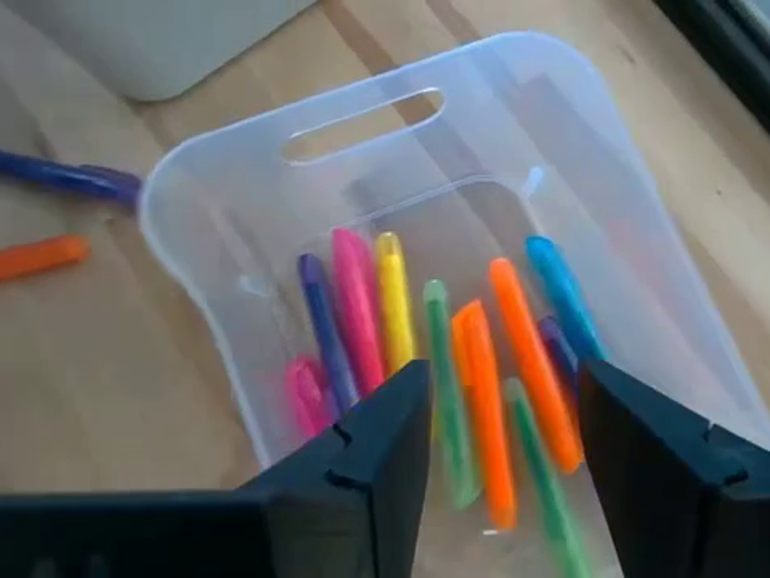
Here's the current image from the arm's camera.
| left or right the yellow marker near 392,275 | left |
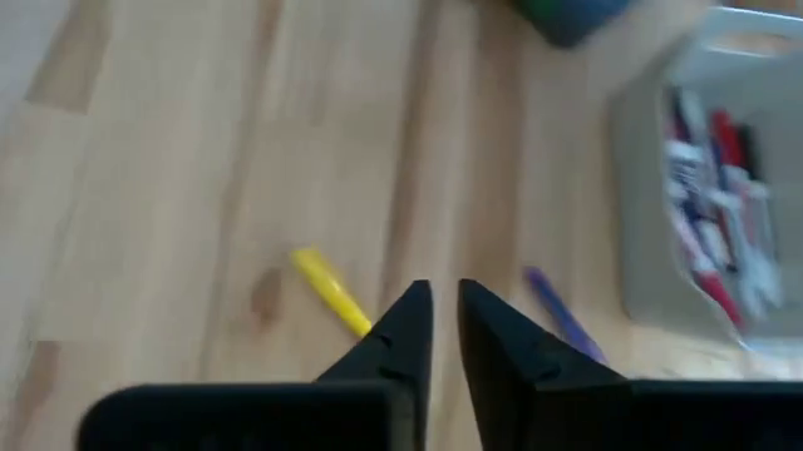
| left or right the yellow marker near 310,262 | left |
